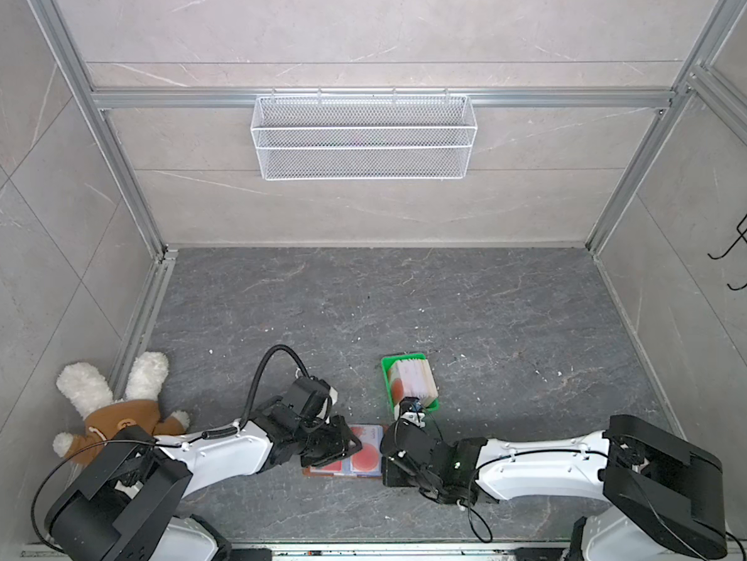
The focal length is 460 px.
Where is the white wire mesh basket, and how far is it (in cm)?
(289, 146), 95.6 cm
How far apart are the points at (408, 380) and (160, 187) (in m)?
0.749
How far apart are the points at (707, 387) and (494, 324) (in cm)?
42.1
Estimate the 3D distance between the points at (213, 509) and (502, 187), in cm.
93.9
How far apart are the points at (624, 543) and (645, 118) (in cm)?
86.1
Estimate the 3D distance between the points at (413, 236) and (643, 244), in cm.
54.9
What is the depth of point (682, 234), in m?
0.961
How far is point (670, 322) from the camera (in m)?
0.995
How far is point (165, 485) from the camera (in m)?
0.444
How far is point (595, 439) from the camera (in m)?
0.500
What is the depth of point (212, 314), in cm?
109.2
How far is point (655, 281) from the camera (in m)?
1.048
